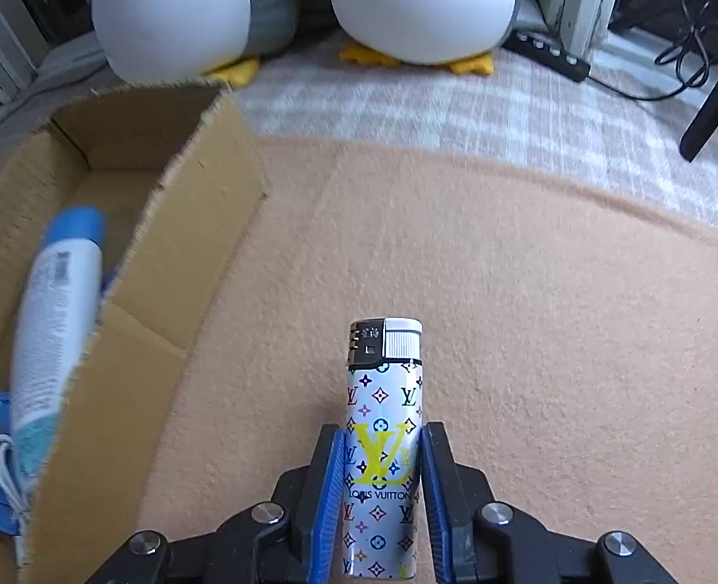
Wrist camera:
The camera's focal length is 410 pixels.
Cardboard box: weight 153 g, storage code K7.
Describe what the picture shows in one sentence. A gripper with two black and blue jaws holds a white patterned lighter over a tan cloth, beside an open cardboard box with a blue-capped white tube in it.
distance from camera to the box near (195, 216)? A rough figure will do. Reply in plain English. 146 millimeters from the camera.
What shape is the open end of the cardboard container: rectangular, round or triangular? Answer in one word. Rectangular
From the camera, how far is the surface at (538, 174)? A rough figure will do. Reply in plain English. The camera is 192 millimeters from the surface at (538, 174).
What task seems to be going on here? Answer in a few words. Gripping a lighter
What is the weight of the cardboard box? 153 g
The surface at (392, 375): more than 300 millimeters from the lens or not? no
